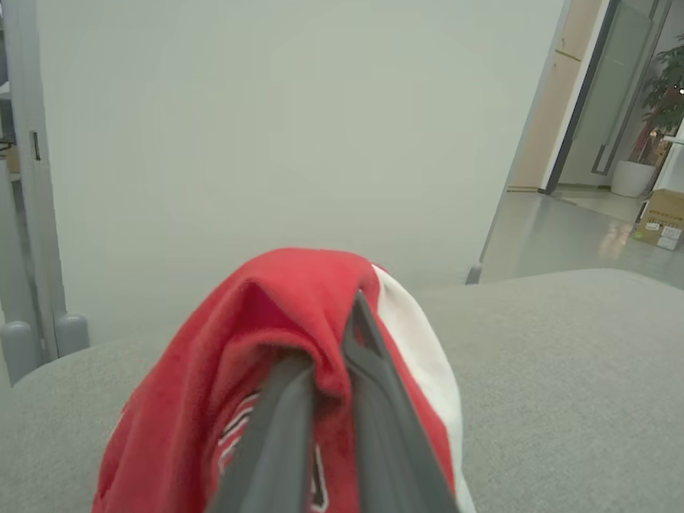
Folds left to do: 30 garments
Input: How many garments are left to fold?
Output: There are 30 garments left to fold.
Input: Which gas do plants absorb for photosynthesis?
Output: Carbon dioxide
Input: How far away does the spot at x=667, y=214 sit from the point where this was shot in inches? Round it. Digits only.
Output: 106
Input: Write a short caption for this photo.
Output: A gripper pinches a bunched-up piece of fabric above a grey surface in an indoor space.
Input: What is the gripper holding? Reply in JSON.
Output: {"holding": "red and white cloth"}
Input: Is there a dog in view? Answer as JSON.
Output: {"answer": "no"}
